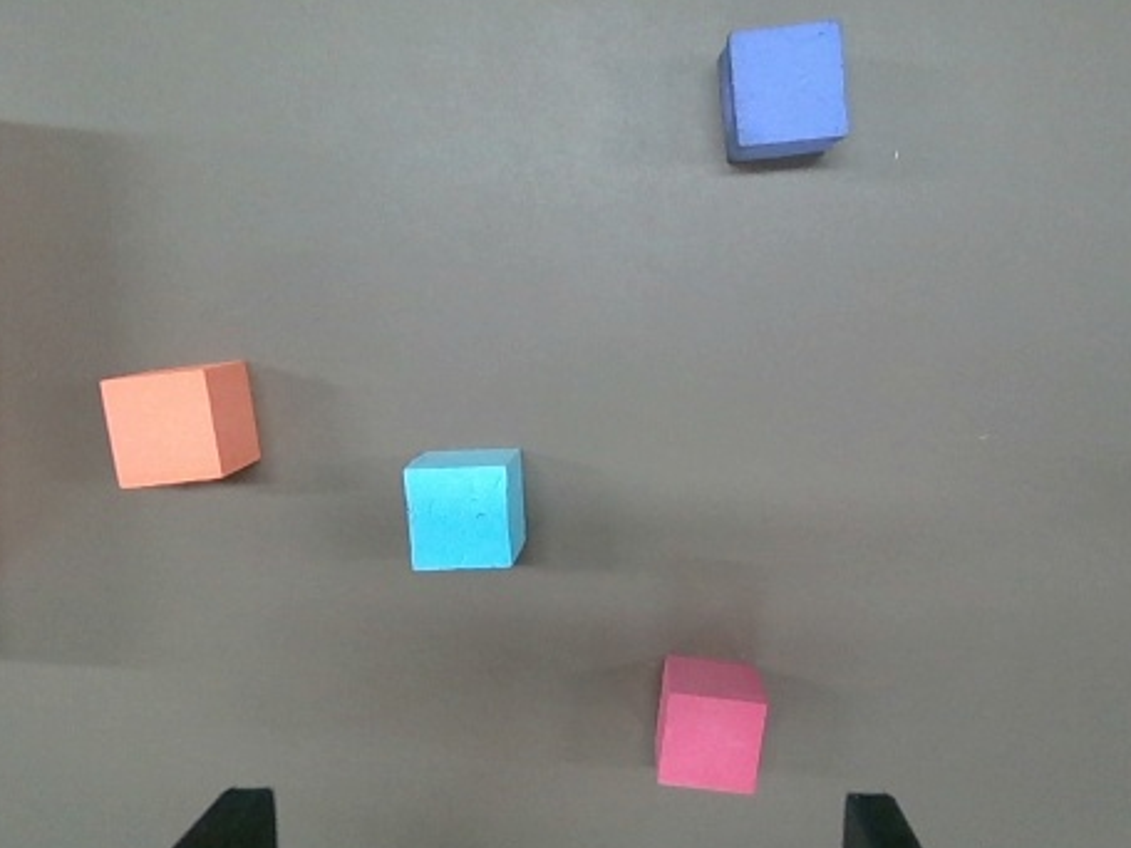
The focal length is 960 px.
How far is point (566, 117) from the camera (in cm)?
56.2
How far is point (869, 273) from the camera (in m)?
0.577
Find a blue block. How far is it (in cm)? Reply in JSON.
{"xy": [785, 107], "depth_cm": 50.5}
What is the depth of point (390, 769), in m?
0.635
